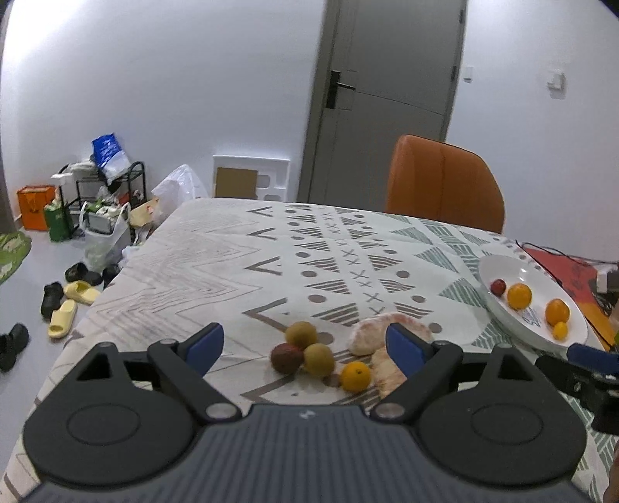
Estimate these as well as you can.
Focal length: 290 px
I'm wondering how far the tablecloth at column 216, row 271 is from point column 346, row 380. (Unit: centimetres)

About 19.0 centimetres.

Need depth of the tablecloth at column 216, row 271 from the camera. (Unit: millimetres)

Maybe 316 millimetres.

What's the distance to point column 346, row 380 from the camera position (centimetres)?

About 20.4 centimetres.

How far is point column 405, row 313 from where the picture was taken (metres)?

I'd estimate 0.295 metres.

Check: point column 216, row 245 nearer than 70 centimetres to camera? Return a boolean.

true

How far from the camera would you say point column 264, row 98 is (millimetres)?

1445 millimetres, roughly.

